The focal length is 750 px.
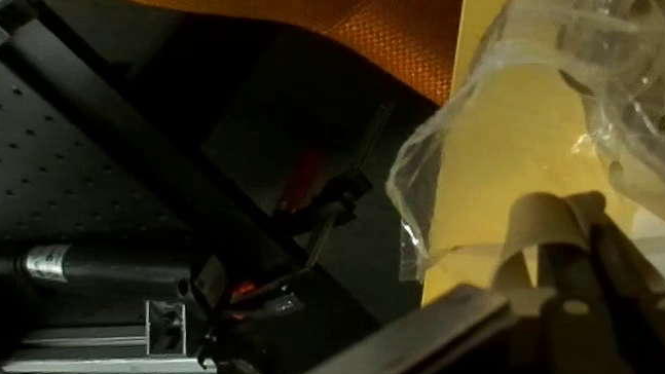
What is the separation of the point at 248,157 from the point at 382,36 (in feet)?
0.73

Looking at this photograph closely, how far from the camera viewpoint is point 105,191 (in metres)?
0.60

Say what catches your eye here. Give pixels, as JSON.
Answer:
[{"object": "band", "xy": [544, 217]}]

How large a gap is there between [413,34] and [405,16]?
1.4cm

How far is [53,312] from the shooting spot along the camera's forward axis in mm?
722

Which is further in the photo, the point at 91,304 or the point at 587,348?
the point at 91,304

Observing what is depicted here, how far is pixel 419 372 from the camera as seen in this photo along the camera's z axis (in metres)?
0.10

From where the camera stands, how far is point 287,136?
2.553 ft

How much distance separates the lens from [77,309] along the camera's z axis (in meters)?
0.71

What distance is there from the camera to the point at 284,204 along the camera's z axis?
2.313ft

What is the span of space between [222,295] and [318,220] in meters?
0.10

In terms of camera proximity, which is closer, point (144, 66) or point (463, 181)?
point (463, 181)

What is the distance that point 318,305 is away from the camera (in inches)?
25.19

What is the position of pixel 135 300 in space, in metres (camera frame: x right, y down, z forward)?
(-0.164, 0.097, 0.674)

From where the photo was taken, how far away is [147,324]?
672mm

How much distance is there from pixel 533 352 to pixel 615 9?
168mm

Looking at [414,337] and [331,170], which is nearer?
[414,337]

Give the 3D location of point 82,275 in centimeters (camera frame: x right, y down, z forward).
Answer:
(-19.2, 7.0, 62.9)
